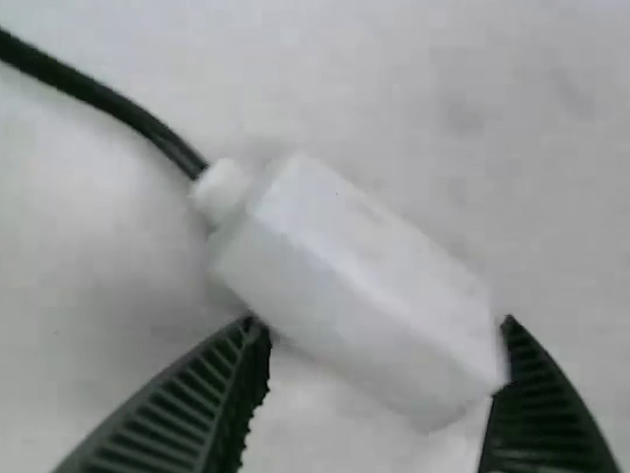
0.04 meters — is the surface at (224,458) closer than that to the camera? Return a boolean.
false

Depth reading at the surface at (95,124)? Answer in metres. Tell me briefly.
Maybe 0.112 meters.

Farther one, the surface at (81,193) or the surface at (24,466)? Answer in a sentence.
I think the surface at (24,466).

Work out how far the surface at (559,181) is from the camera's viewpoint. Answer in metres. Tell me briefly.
0.121 meters, roughly.

